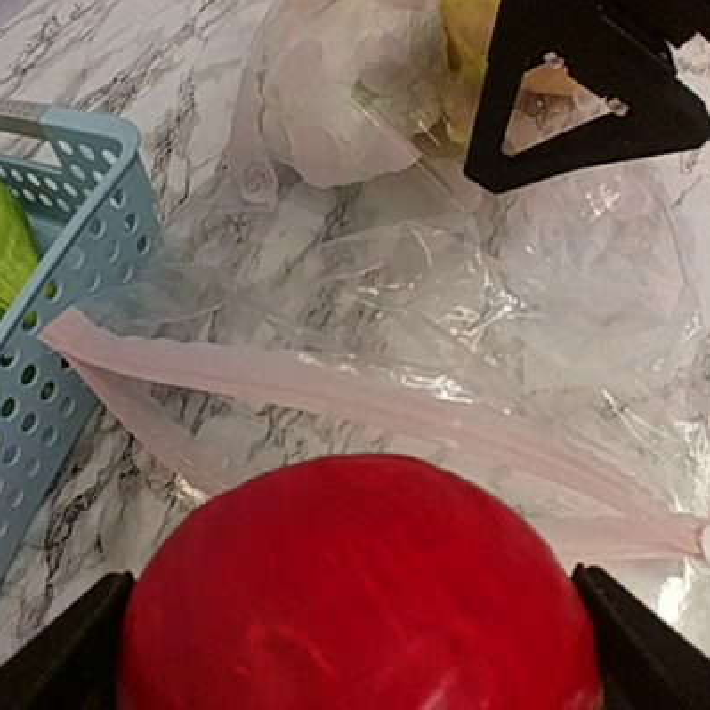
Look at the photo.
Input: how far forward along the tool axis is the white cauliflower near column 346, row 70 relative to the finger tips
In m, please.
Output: 0.193
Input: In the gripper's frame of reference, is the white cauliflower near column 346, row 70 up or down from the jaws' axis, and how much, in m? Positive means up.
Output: 0.075
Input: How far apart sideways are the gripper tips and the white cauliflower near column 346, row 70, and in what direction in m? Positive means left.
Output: 0.002
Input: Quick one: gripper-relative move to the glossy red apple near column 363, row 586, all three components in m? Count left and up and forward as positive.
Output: (-0.001, 0.031, -0.020)
